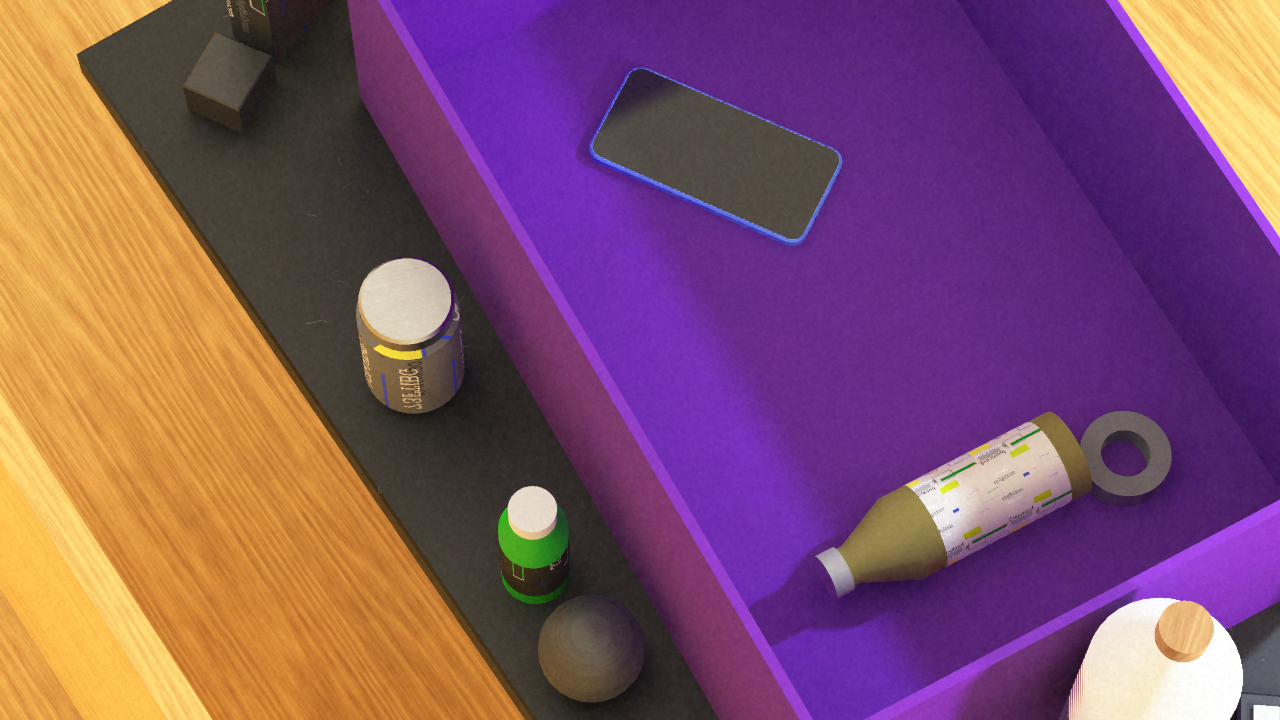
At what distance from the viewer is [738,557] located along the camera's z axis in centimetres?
217.6

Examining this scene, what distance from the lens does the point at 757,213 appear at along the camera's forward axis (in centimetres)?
226.3

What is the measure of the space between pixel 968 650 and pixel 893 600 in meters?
0.057

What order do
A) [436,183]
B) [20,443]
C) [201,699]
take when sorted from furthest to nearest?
[201,699]
[436,183]
[20,443]

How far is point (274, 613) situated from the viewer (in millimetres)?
2841

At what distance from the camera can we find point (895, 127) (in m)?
2.299

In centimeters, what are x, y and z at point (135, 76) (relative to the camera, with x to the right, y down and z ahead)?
(-34.2, -19.2, 231.1)

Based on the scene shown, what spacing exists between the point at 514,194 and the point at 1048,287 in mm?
360

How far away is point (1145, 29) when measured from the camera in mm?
3069

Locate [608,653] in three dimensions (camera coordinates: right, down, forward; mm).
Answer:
(-19, 180, 2087)

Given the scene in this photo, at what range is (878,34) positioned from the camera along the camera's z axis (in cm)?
232.7

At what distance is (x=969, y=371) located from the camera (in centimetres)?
222.9

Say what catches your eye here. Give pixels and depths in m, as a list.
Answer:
- ball (591, 648): 2.085 m

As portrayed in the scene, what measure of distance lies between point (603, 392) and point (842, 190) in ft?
1.148

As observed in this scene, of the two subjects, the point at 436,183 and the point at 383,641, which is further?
the point at 383,641

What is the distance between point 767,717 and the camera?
6.529 ft

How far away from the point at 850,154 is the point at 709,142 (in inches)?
3.76

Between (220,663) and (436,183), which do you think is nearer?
(436,183)
